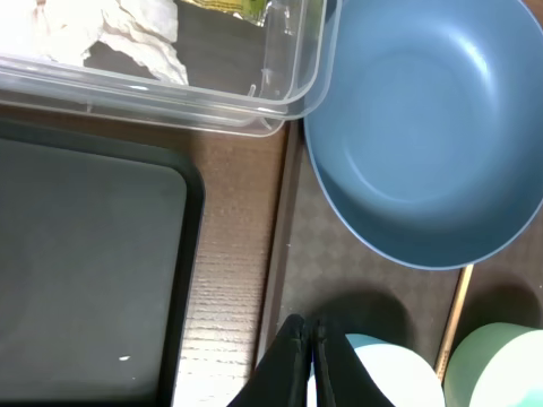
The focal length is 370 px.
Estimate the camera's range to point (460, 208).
27.7 centimeters.
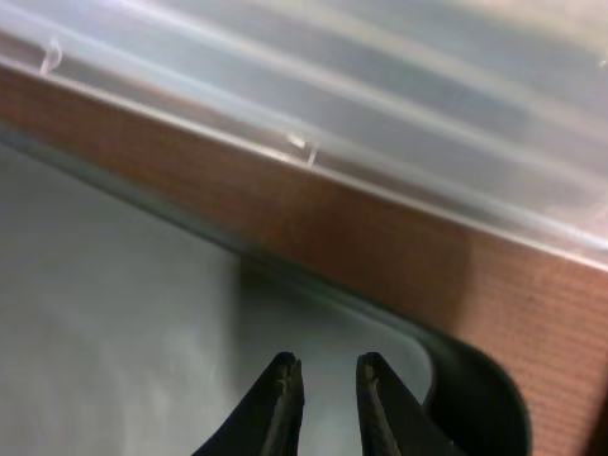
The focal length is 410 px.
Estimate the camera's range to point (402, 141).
13.1 centimeters.
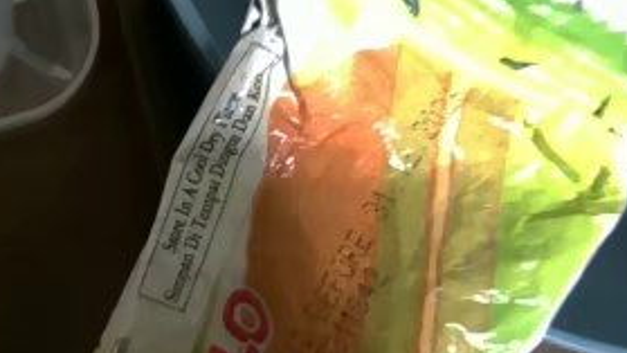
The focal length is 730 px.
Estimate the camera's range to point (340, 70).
8.9 centimeters.
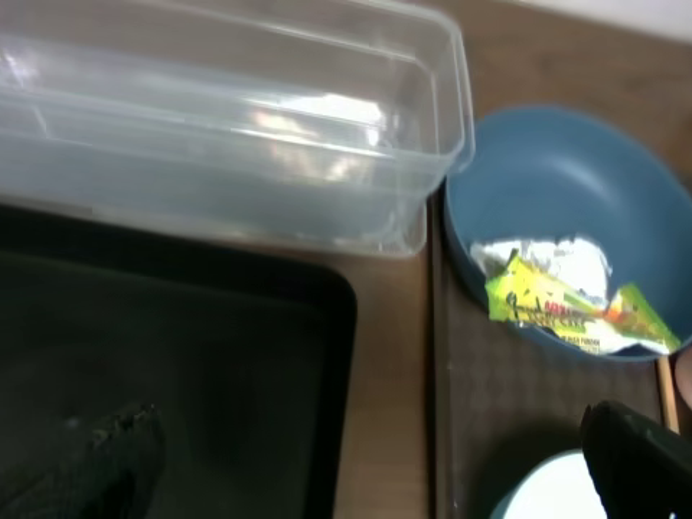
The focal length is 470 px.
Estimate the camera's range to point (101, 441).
7.7 centimeters.
